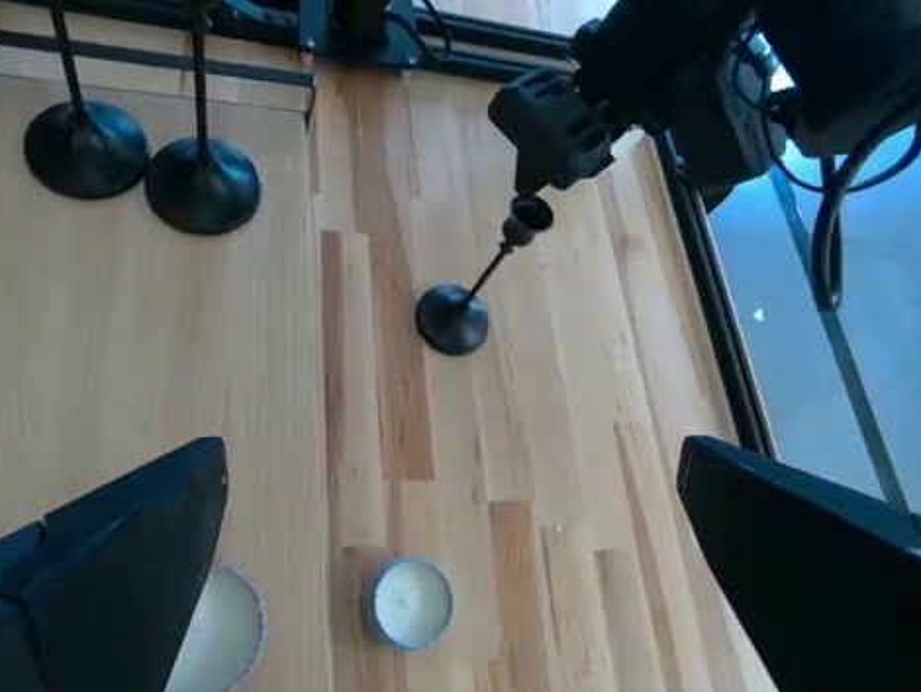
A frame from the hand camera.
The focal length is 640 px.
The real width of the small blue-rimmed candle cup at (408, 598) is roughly 0.064 metres.
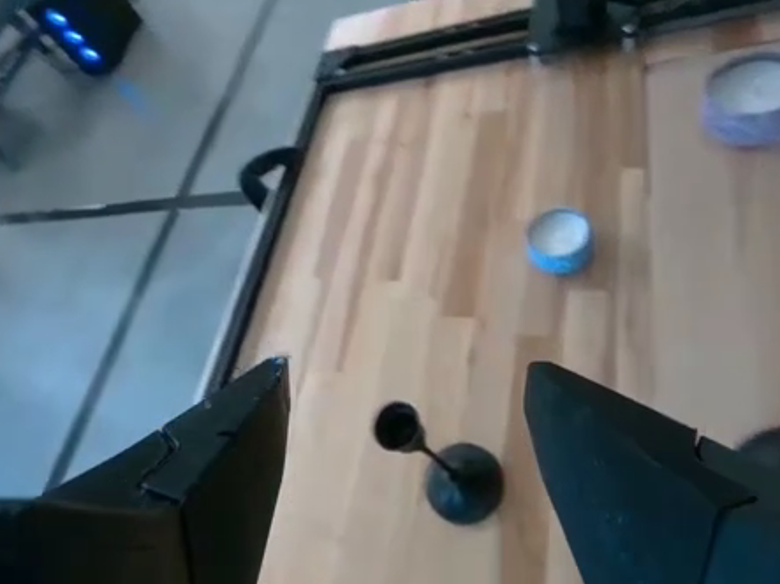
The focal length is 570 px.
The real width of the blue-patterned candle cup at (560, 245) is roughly 0.059 metres.
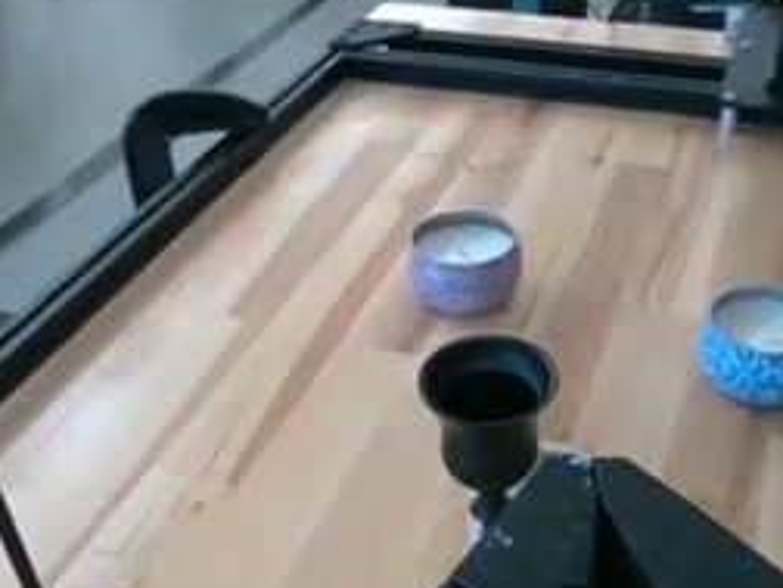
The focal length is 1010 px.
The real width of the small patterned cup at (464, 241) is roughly 0.059 metres.
